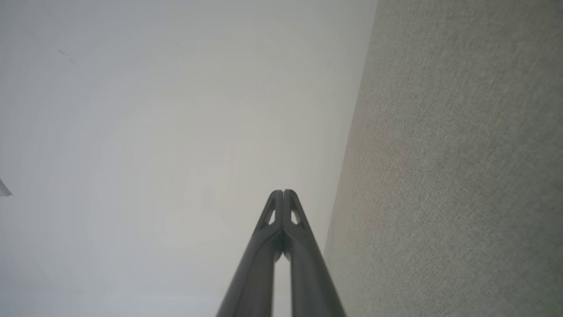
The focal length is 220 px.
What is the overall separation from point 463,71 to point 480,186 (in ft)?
0.27

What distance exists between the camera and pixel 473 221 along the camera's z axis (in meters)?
0.14

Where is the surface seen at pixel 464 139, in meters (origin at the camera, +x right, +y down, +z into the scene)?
(0.131, -0.015, 0.151)

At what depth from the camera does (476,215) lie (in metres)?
0.14

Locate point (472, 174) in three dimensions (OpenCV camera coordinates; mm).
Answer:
(132, 10, 146)

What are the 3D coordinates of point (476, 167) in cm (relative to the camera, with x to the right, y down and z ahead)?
(13.2, 0.5, 14.2)

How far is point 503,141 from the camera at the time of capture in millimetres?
124

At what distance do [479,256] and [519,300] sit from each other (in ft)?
0.10

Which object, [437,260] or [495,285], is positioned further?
[437,260]

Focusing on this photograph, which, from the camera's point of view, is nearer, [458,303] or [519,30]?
[519,30]

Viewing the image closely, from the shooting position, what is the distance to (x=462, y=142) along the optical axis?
153 millimetres

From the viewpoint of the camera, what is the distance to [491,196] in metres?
0.13

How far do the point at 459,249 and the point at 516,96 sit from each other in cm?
11.0

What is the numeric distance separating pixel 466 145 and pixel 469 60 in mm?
59

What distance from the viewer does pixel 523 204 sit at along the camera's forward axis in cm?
11.3

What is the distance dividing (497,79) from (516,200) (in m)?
0.07

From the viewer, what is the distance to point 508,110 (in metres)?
0.12

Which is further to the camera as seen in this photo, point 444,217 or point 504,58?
point 444,217

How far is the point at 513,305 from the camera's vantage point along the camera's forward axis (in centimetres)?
11.7

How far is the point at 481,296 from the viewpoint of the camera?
0.14 metres
